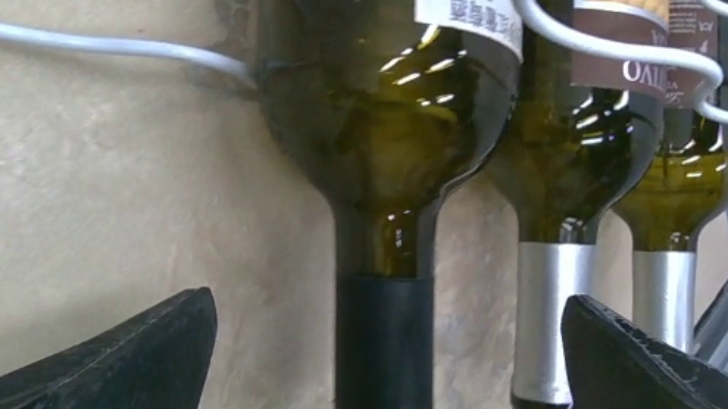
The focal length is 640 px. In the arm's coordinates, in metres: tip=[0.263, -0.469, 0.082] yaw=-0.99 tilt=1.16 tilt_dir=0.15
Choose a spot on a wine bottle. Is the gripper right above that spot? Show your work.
Wine bottle: at (390, 36)
Going straight down, the gripper lands at: (241, 301)
Error right in the image ≈ -0.005 m (as if seen from straight overhead; perspective puts the point's pixel right of the landing spot)
Error up in the image ≈ 0.063 m
Image right, in the arm's axes = (cos(yaw), sin(yaw)) = (cos(-0.99), sin(-0.99)) = (0.549, -0.836)
Image up, in the arm's axes = (-sin(yaw), cos(yaw)) = (0.836, 0.549)
Move = error right · image right + error up · image up = -0.005 · (0.549, -0.836) + 0.063 · (0.836, 0.549) = (0.050, 0.039) m
Target = tip + move = (0.263, -0.469) + (0.050, 0.039) = (0.313, -0.430) m
Length of the move = √(0.050² + 0.039²) = 0.063 m
Lined up (within 0.02 m)? 0.063 ≥ 0.02, so no
